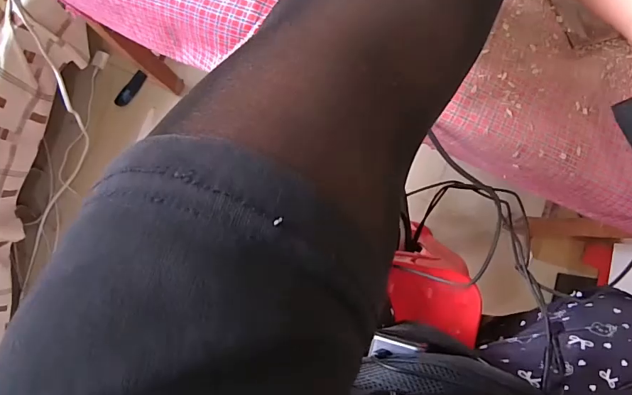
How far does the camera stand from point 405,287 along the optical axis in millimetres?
597

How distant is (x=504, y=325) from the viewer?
71.8 cm

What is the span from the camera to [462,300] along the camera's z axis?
0.586m

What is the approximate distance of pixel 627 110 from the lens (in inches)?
10.52

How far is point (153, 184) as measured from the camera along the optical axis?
104 mm

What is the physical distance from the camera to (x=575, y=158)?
0.310 m

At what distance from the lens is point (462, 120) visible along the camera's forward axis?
315 mm

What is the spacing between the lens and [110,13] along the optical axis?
0.361m
